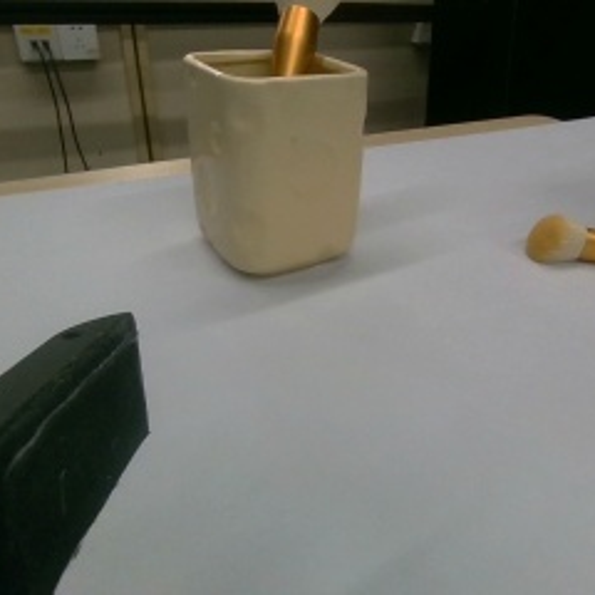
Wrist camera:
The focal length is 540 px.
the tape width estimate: tape not found
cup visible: YES
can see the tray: NO
